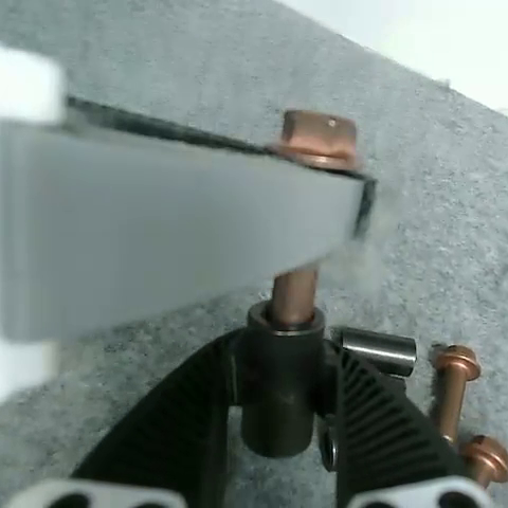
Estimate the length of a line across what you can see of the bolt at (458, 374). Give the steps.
Physical span ≈ 3.6 cm
Endpoints: (458, 345), (458, 427)
Span in pixels = 427 − 345 = 82 px
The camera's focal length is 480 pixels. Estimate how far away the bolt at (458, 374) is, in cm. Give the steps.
Depth = focal length × physical span ÷ span in pixels = 480 × 3.6 ÷ 82 = 21.1 cm
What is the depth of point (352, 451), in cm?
8.7
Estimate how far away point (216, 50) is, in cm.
42.4
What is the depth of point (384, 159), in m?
0.348
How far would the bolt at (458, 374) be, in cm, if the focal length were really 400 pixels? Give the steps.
Depth = focal length × physical span ÷ span in pixels = 400 × 3.6 ÷ 82 = 17.6 cm
